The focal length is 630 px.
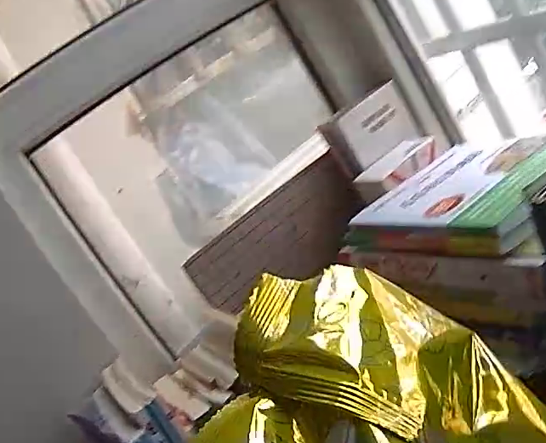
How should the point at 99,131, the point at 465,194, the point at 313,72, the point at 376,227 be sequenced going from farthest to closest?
the point at 313,72, the point at 99,131, the point at 376,227, the point at 465,194

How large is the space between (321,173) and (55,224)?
0.338 metres

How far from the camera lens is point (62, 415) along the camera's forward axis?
0.666m

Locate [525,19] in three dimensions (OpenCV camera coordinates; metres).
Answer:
(0.280, -0.240, 0.667)

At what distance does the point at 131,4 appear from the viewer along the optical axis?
71.9cm

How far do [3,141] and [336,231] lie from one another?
42.5 centimetres

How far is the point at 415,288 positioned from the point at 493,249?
122mm

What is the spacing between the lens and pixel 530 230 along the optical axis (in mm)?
448

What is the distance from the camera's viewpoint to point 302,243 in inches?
31.49

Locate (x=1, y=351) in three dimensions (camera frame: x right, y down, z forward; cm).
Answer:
(-30.0, 13.2, 63.9)

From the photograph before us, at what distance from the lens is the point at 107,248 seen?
2.387ft

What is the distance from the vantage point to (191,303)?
76.4cm

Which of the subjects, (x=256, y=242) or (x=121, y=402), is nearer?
(x=121, y=402)

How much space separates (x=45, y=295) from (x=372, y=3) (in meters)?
0.516

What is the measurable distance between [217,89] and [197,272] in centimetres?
22.6

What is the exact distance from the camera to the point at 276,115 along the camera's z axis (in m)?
0.814

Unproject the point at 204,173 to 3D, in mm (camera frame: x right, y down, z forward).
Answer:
(-85, -59, 779)

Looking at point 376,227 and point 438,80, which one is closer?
point 376,227

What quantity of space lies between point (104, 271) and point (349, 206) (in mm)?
323

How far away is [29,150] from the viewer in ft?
2.217

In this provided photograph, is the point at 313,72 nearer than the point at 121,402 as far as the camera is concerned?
No

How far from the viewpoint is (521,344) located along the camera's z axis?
45.3 centimetres

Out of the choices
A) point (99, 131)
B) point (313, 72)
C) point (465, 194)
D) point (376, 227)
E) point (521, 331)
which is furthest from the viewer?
point (313, 72)
